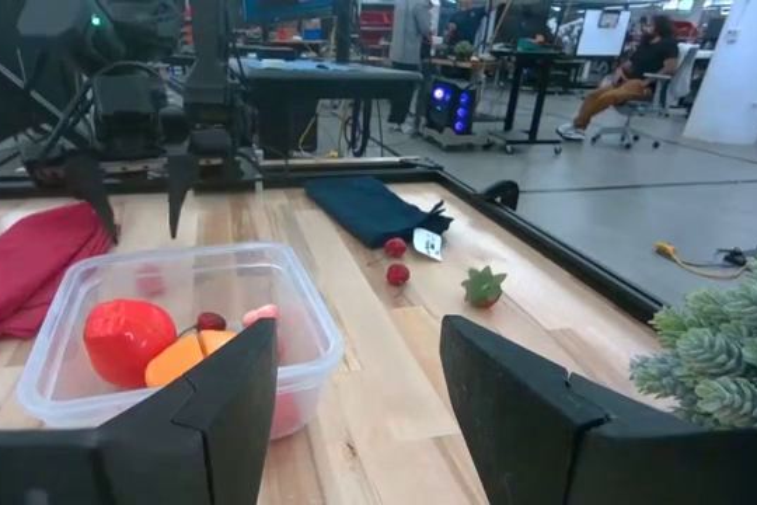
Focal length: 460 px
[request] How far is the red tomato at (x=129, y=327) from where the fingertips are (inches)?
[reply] About 9.1 inches from the red tomato at (x=129, y=327).
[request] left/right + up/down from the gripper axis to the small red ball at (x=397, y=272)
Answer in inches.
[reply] Aligning the claw with the small red ball at (x=397, y=272) in the gripper's own frame takes 2.7 inches right and 4.9 inches down.
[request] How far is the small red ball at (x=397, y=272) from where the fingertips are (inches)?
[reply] About 14.1 inches from the small red ball at (x=397, y=272).
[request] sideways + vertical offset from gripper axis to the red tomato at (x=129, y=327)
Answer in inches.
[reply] Aligning the claw with the red tomato at (x=129, y=327) in the end effector's frame takes 5.3 inches left and 3.7 inches down.
